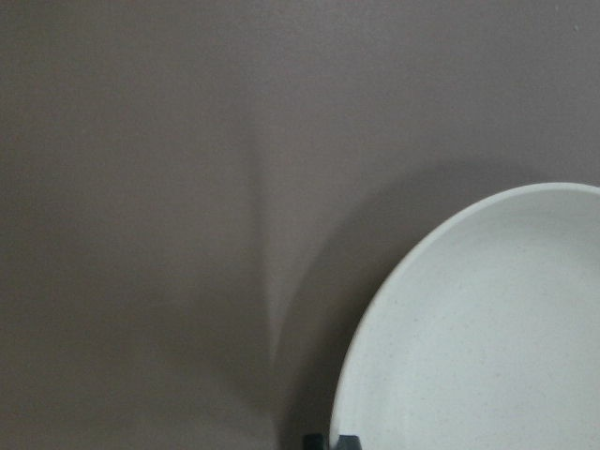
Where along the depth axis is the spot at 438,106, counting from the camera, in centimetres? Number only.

19.1

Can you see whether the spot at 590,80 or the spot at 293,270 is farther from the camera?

spot at 590,80

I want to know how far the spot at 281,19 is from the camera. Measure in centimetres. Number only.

17.1

